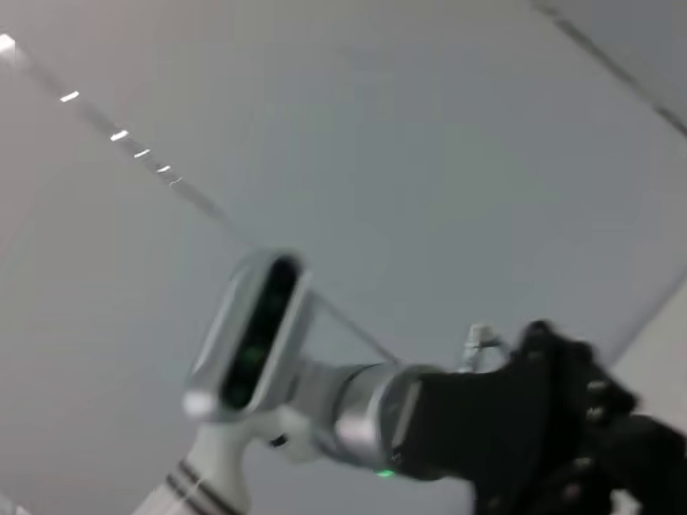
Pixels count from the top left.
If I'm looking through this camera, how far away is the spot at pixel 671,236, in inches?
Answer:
32.9
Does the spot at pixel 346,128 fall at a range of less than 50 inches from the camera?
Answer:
Yes.
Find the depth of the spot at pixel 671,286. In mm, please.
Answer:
836
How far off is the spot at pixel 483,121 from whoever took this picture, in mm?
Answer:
826
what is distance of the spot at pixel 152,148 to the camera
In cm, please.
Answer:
81.5
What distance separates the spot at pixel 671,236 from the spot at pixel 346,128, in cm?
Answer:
38.0
